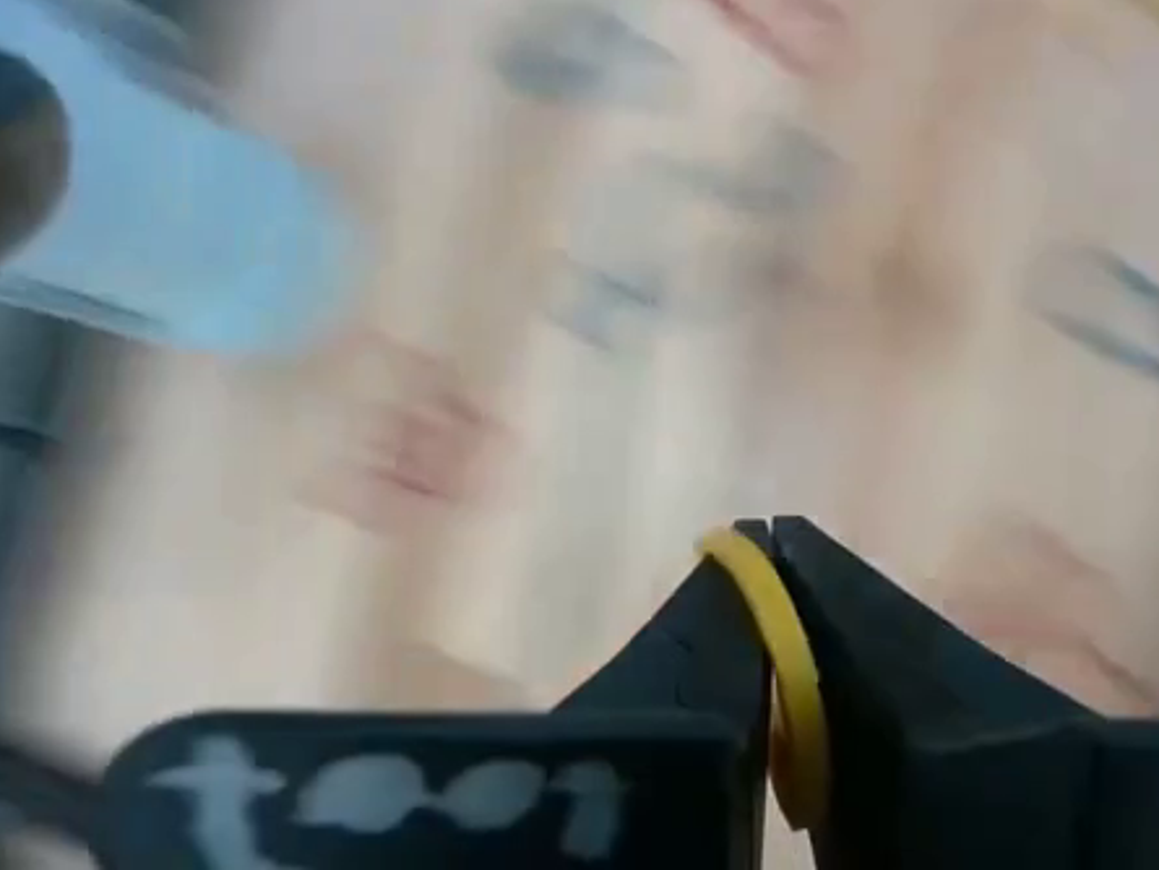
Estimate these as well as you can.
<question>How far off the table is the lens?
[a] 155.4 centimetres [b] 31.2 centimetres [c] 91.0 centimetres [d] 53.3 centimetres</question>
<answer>[b] 31.2 centimetres</answer>
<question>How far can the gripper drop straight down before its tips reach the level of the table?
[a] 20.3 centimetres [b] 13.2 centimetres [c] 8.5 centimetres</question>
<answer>[a] 20.3 centimetres</answer>
